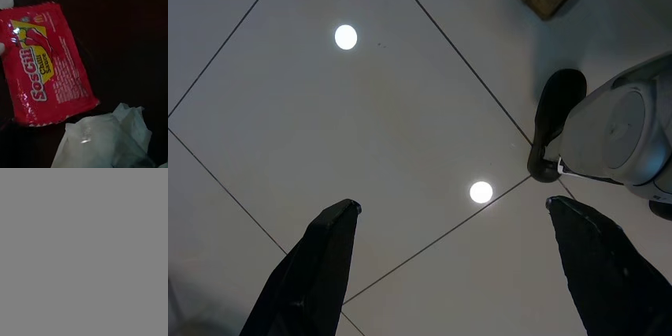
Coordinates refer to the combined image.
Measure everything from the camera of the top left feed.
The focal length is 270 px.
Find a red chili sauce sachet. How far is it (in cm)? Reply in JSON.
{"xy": [44, 64], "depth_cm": 11.5}
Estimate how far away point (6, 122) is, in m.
0.09
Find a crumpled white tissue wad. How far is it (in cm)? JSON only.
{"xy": [104, 149], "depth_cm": 9.3}
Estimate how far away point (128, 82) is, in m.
0.12
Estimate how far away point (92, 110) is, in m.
0.11
